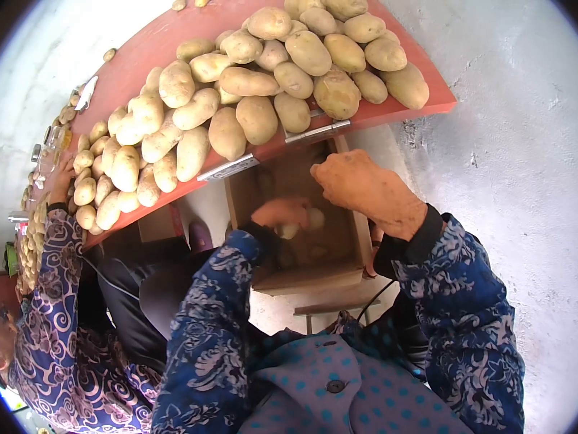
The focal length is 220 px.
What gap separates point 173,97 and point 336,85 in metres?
0.220

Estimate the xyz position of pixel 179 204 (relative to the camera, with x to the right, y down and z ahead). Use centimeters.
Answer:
(-41.9, -5.0, 78.2)

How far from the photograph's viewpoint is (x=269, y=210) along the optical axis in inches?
14.37

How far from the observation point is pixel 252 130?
284 millimetres

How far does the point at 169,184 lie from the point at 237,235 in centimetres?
14.6

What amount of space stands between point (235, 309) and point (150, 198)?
23.8 cm

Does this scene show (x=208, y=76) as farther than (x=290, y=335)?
No

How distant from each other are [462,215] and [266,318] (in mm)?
686

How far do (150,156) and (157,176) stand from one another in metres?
0.039

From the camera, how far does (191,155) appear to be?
1.012 ft

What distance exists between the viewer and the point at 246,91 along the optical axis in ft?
0.869

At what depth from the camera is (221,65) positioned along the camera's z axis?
0.859 feet

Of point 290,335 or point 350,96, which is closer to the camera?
point 350,96

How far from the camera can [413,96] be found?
0.244 meters

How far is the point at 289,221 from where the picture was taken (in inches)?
15.71

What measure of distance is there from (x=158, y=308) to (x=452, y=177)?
2.109 feet

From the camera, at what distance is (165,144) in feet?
0.974

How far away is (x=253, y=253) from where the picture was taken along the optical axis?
1.098 feet

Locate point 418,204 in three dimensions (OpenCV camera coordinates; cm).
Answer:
(12.9, -1.4, 19.5)

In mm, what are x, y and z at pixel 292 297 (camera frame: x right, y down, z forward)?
(9, 274, 720)
